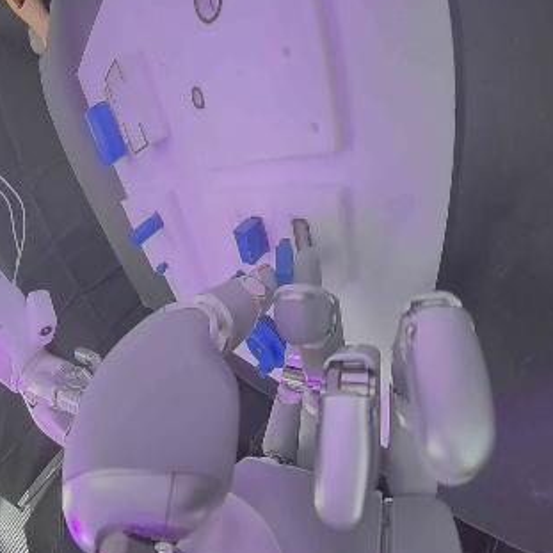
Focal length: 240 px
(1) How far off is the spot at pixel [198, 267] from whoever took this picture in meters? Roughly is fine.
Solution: 0.27
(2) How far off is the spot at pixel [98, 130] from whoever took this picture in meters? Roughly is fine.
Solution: 0.21
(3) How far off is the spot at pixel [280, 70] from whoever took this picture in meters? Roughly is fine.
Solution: 0.10
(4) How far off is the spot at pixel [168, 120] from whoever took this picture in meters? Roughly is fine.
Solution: 0.17
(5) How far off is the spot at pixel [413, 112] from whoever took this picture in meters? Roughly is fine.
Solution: 0.08
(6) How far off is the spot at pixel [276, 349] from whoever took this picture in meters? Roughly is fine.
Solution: 0.22
